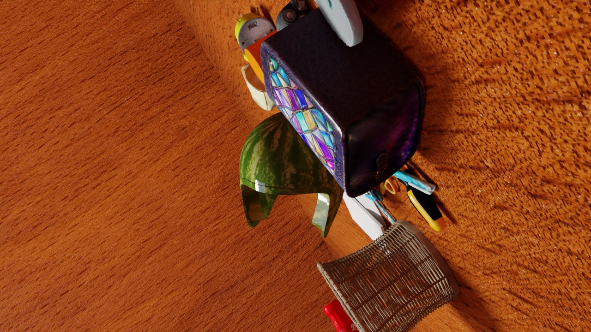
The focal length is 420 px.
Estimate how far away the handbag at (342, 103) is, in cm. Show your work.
Edge pixels: (290, 23), (402, 165)
Real size ≈ 24.5 cm
Size in pixels = √((402 − 290)² + (165 − 23)²) = 181 px
Distance = focal length × real size / size in pixels = 420 × 24.5 / 181 = 56.9 cm
